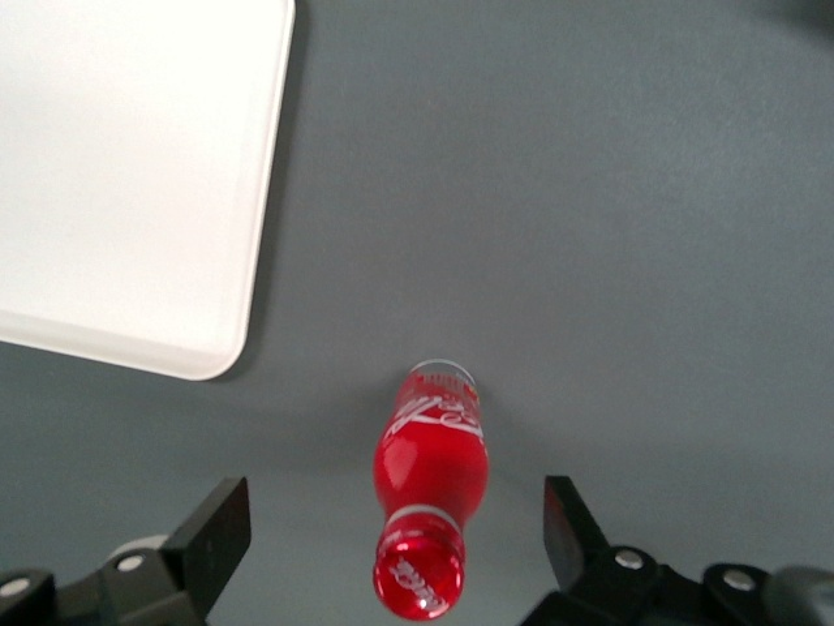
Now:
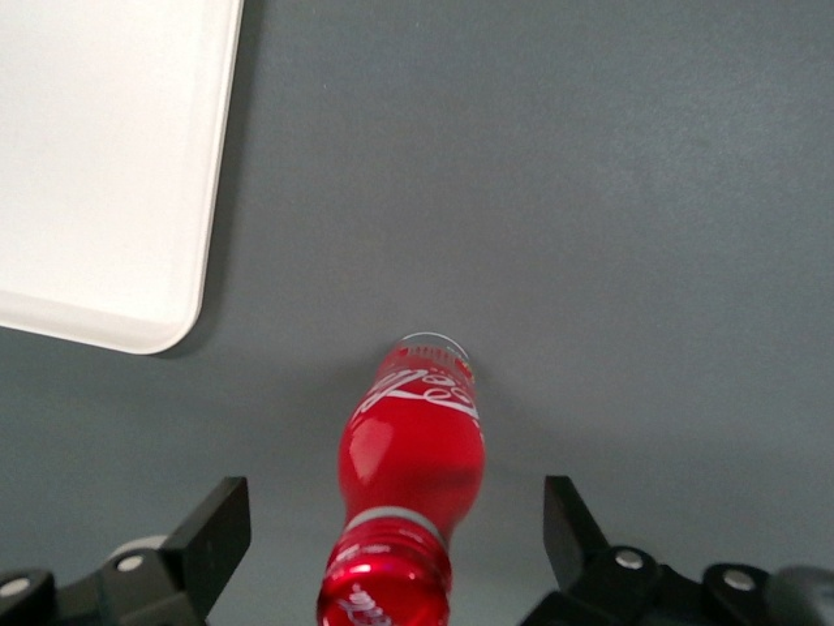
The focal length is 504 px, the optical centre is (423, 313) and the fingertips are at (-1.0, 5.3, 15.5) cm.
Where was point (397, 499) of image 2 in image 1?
[424, 500]
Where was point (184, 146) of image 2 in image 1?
[233, 203]
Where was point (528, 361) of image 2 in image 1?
[526, 384]
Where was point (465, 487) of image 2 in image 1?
[474, 492]
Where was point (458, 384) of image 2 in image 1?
[466, 408]
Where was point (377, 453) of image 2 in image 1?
[406, 465]
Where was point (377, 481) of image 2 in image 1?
[407, 487]
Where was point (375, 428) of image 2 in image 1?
[404, 446]
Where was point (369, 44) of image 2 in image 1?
[389, 118]
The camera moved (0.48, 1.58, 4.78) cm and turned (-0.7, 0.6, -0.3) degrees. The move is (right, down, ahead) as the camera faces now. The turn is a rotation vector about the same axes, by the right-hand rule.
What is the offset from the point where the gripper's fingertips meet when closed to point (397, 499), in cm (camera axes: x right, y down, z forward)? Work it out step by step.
Match in image 1: (424, 500)
Lens distortion: small
With the camera's turn undone = (424, 500) rotated by (0.7, -0.6, 0.3) degrees = (418, 493)
Disparity in x = 418 - 397 = 21 px
Pixels from centre = 418 - 423 = -5 px
Depth = (focal length * move right - pixels from centre * move ahead) / disparity = (504 * 0.48 - (-5) * 4.78) / 21 = (241.92 - (-23.9)) / 21 = 265.82 / 21 = 12.7 cm
Right of the camera = (x - centre x) * depth / focal length = (397 - 423) * 12.7 / 504 = -0.7 cm
Down from the camera = (y - centre y) * depth / focal length = (499 - 313) * 12.7 / 504 = 4.7 cm
Offset = (right, down, depth) - fingertips = (-0.7, 4.7, 12.7) - (-1.0, 5.3, 15.5) = (0.3, -0.6, -2.8) cm
Would closing now pinch that exact spot? maybe
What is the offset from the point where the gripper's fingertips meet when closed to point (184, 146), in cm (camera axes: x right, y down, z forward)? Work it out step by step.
Match in image 1: (233, 203)
Lens distortion: small
With the camera's turn undone = (233, 203) rotated by (0.7, -0.6, 0.3) degrees = (227, 195)
Disparity in y = 195 - 146 = 49 px
Pixels from centre = 195 - 313 = -118 px
Depth = (focal length * move down - pixels from centre * move ahead) / disparity = (504 * 1.58 - (-118) * 4.78) / 49 = (796.32 - (-564.04)) / 49 = 1360.36 / 49 = 27.8 cm
Right of the camera = (x - centre x) * depth / focal length = (184 - 423) * 27.8 / 504 = -13.2 cm
Down from the camera = (y - centre y) * depth / focal length = (146 - 313) * 27.8 / 504 = -9.2 cm
Offset = (right, down, depth) - fingertips = (-13.2, -9.2, 27.8) - (-1.0, 5.3, 15.5) = (-12.2, -14.5, 12.3) cm
Would closing now pinch that exact spot? no
